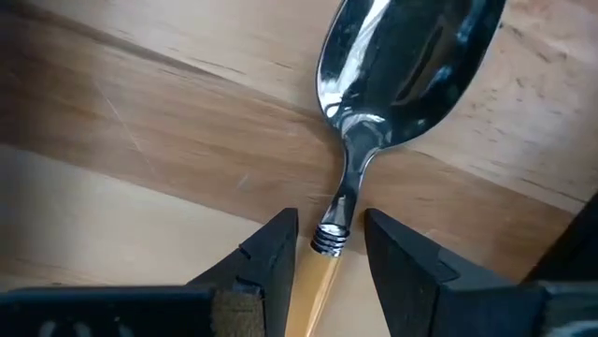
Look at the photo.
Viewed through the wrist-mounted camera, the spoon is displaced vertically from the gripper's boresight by 0.058 m up.
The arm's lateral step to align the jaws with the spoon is 0.018 m to the right.
